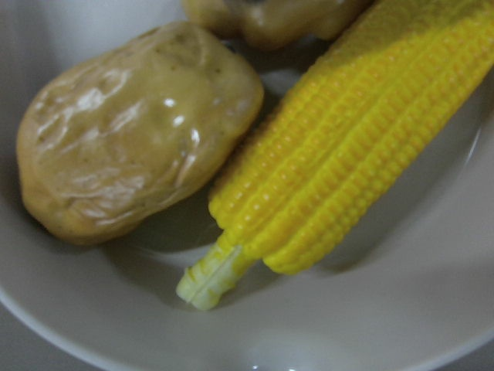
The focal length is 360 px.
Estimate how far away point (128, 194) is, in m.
0.119
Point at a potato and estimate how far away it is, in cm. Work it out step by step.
Location: (130, 131)
Edges: (21, 196), (247, 63)
Size in pixels = sqrt((247 - 21)^2 + (196 - 63)^2) = 262 px
Actual size ≈ 9.1 cm
Distance from the camera = focal length * actual size / size in pixels = 360 * 9.1 / 262 = 12.5 cm
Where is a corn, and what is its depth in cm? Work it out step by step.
Location: (354, 147)
Edges: (284, 99), (385, 190)
Size in pixels = sqrt((385 - 284)^2 + (190 - 99)^2) = 136 px
Actual size ≈ 4.9 cm
Distance from the camera = focal length * actual size / size in pixels = 360 * 4.9 / 136 = 13.0 cm
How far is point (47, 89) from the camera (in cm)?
12.4
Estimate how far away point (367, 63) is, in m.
0.128
